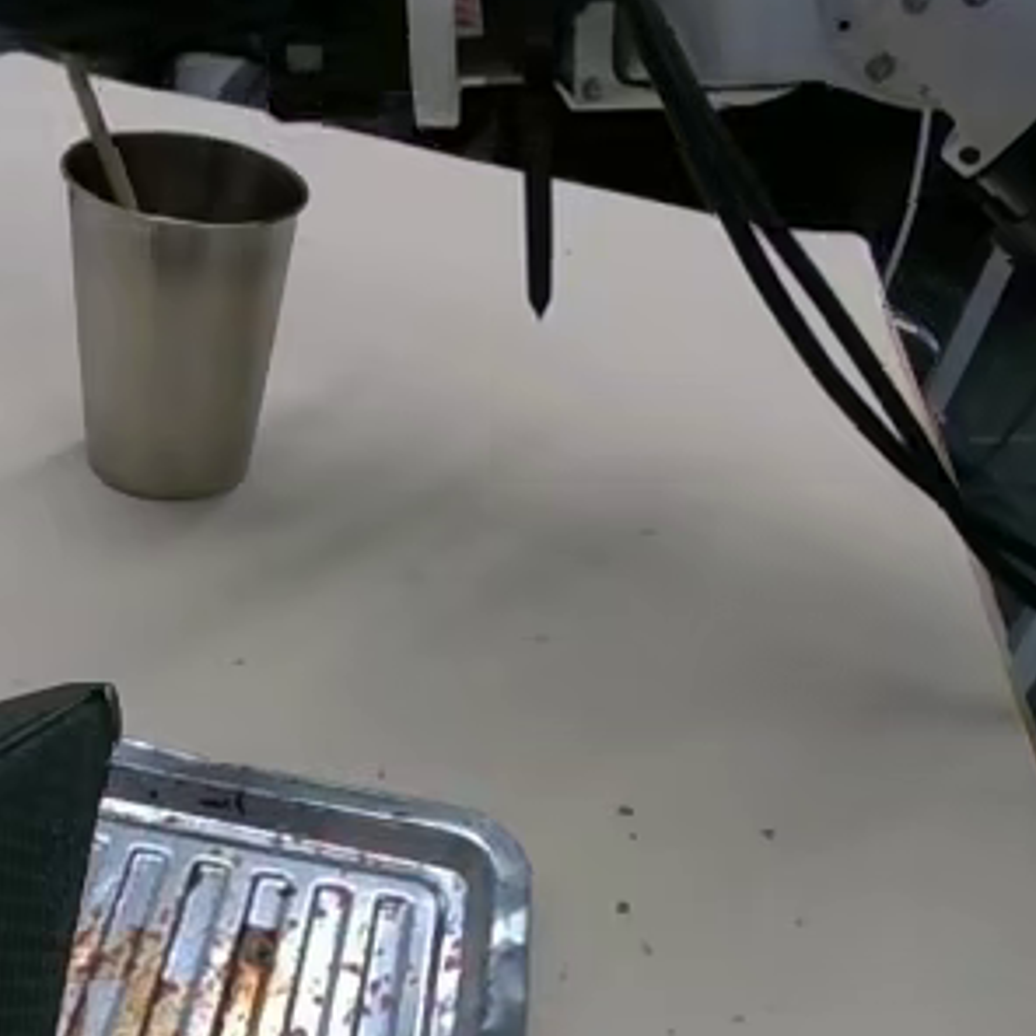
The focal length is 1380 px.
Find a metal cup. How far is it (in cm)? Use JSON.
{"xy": [183, 281], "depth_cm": 34.3}
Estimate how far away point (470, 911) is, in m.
0.291
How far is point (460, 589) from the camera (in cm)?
39.0
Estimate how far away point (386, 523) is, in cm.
41.0
